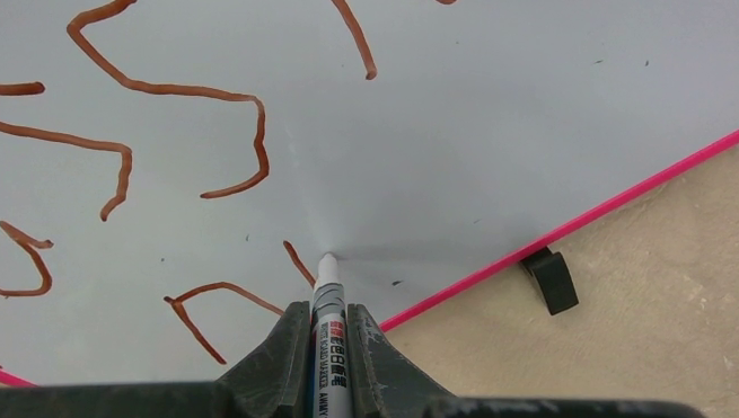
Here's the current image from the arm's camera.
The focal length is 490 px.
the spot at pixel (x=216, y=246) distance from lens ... 0.183 m
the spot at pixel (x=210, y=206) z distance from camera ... 0.174 m
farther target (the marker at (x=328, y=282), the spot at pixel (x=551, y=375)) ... the spot at pixel (x=551, y=375)
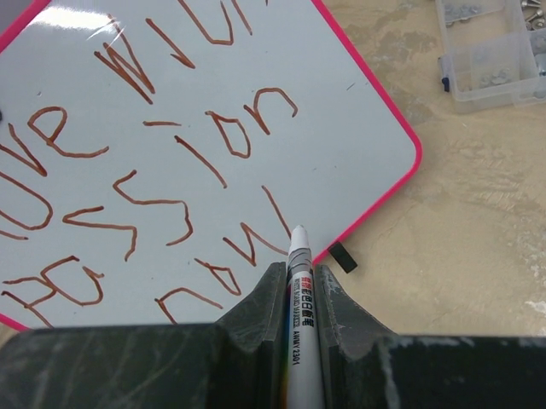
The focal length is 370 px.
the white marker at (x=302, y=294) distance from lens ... 0.105 m
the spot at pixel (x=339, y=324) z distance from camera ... 0.082 m
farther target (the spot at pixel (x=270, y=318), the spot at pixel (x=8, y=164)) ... the spot at pixel (x=8, y=164)
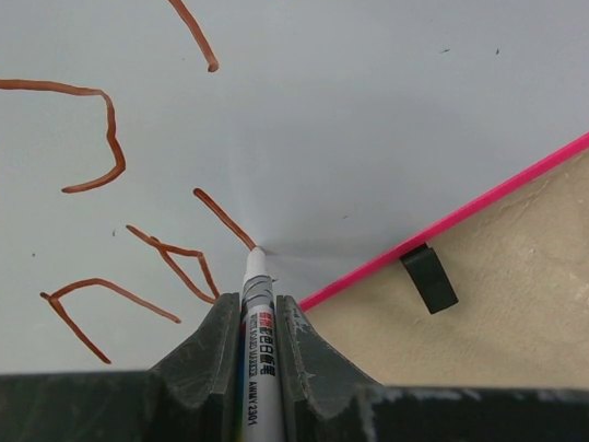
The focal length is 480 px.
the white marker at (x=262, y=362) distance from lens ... 0.102 m
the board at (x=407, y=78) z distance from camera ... 0.174 m
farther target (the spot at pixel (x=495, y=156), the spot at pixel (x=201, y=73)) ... the spot at pixel (x=495, y=156)
